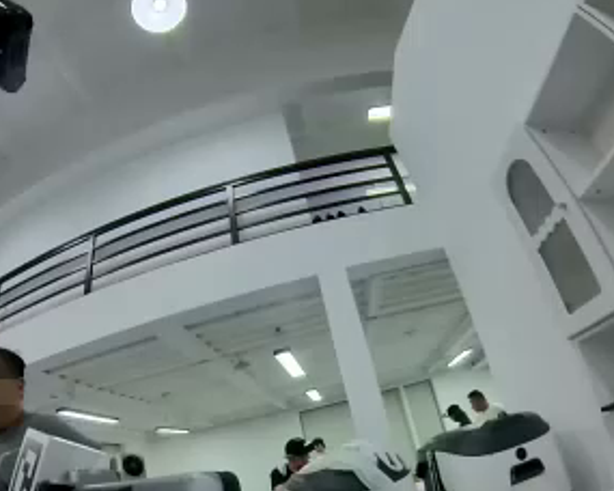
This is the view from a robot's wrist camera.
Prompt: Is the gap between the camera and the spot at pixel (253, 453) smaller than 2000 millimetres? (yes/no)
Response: No.

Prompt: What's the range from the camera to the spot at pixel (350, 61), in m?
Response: 3.913 metres.

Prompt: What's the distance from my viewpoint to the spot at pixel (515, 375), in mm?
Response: 1553 millimetres.

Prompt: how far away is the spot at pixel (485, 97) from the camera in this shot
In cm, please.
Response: 153.4 centimetres.

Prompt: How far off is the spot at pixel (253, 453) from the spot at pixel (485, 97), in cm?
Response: 529.3 centimetres.

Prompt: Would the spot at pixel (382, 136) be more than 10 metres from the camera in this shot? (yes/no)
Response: No.

